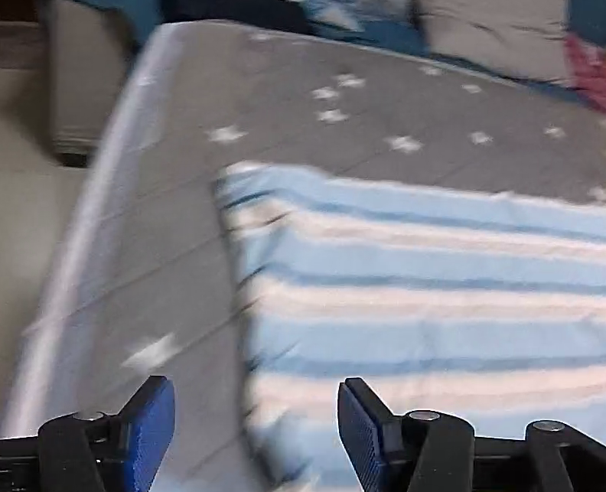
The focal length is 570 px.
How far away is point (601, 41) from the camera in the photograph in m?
1.970

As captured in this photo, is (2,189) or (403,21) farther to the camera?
(403,21)

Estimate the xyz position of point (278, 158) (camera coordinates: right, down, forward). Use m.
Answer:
(-0.019, -0.068, 0.442)

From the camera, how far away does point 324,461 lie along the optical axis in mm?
241

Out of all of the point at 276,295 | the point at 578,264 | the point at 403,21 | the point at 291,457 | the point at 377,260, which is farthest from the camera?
the point at 403,21

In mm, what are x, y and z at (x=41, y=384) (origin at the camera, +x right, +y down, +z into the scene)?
(-123, 66, 247)

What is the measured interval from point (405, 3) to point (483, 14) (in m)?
0.278

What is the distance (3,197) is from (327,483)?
1.396m

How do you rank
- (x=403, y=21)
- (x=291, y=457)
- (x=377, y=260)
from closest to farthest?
(x=291, y=457)
(x=377, y=260)
(x=403, y=21)

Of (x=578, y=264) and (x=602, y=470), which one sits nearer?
(x=602, y=470)

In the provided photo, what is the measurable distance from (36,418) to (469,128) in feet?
1.588

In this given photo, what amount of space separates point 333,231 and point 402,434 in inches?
10.65

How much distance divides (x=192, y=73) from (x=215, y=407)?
36.6 cm

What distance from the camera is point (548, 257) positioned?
1.331 feet

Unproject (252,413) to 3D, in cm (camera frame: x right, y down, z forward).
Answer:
(-2.3, 7.9, 26.2)

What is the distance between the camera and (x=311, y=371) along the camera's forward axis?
0.280m

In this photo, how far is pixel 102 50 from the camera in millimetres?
1254

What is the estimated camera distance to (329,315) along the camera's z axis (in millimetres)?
315

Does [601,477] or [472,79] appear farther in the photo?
[472,79]

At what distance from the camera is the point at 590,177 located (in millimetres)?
557

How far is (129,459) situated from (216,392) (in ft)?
0.584

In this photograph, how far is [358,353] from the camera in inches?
11.74

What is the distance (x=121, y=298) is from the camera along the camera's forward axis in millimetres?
302
